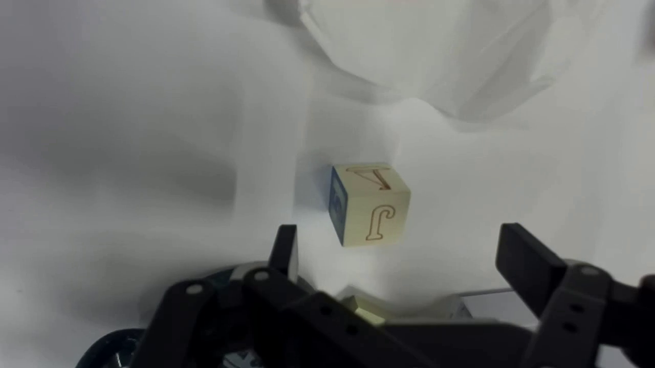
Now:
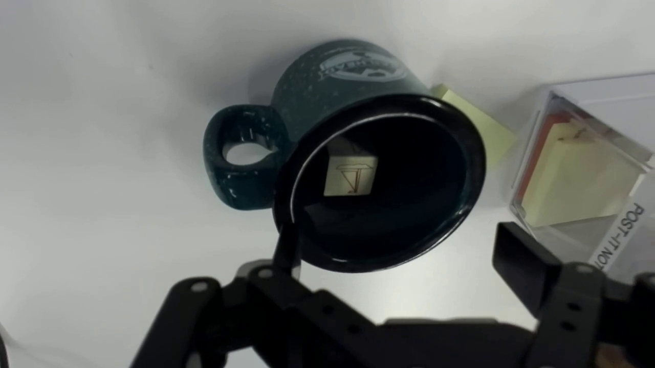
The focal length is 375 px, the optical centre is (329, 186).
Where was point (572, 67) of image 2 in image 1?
[481, 280]
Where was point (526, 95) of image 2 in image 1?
[438, 301]
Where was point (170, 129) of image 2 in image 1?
[42, 342]
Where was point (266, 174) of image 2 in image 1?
out of view
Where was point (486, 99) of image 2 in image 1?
[400, 305]
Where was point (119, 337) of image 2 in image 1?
out of view
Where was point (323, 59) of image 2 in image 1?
hidden
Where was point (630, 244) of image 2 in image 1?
out of view
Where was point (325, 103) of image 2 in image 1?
out of view
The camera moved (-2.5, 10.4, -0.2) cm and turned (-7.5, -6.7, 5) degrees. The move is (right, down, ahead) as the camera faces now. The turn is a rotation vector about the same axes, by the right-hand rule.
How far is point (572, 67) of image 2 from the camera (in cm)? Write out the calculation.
Same point in image 1: (481, 280)
Lens distortion: small
With the camera's turn undone = (481, 280) rotated by (7.5, 6.7, -5) degrees = (537, 217)
Shift in y = 217 - 67 = 150 px
Pixels from centre = 217 - 186 = 31 px
Depth = (focal length * move down - pixels from centre * move ahead) / shift = (375 * 10.4 - 31 * (-0.2)) / 150 = (3900 - (-6.2)) / 150 = 3906.2 / 150 = 26.0 cm
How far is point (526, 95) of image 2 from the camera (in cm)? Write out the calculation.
Same point in image 1: (438, 301)
Lens distortion: small
With the camera's turn undone = (438, 301) rotated by (7.5, 6.7, -5) degrees = (491, 241)
Shift in y = 241 - 95 = 146 px
Pixels from centre = 241 - 186 = 55 px
Depth = (focal length * move down - pixels from centre * move ahead) / shift = (375 * 10.4 - 55 * (-0.2)) / 146 = (3900 - (-11)) / 146 = 3911 / 146 = 26.8 cm
